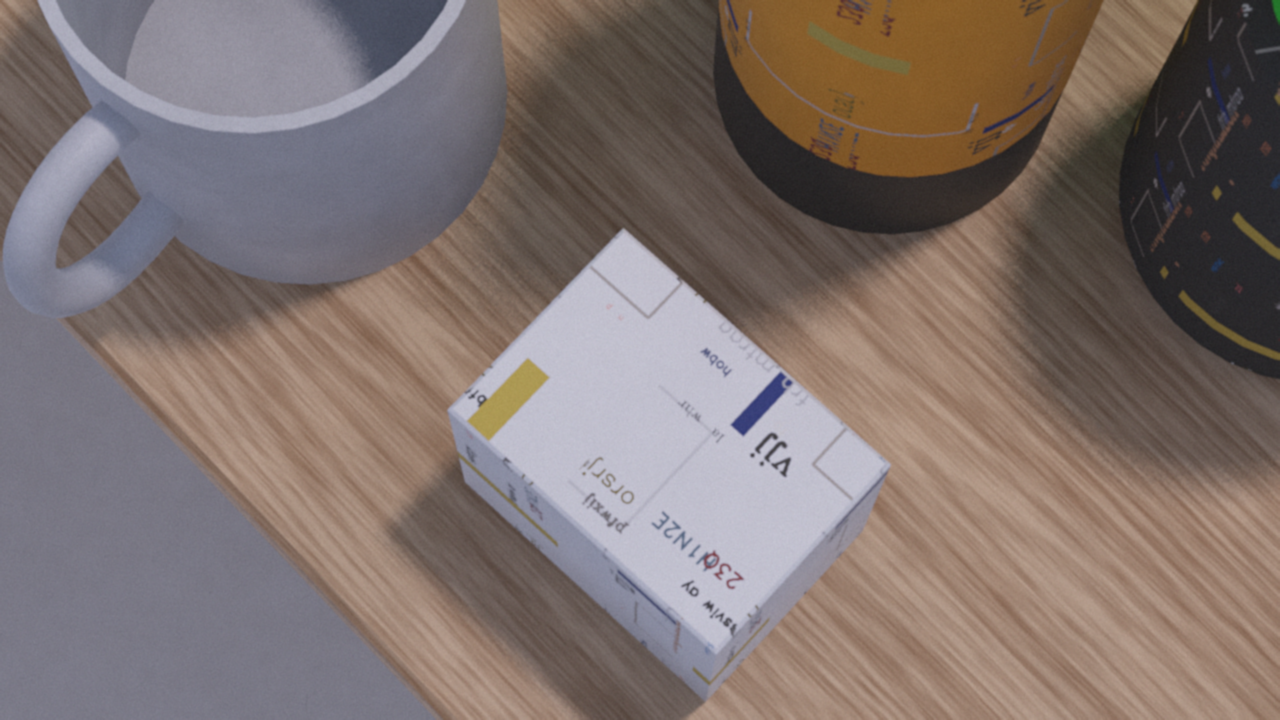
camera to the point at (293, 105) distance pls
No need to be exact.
618 millimetres
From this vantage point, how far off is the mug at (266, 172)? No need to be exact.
538 millimetres
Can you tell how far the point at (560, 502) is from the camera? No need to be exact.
532 millimetres
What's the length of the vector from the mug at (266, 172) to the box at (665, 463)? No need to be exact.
94 millimetres
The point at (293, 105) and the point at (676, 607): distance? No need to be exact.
159 millimetres
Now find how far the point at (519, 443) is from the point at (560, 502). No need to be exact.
14 millimetres
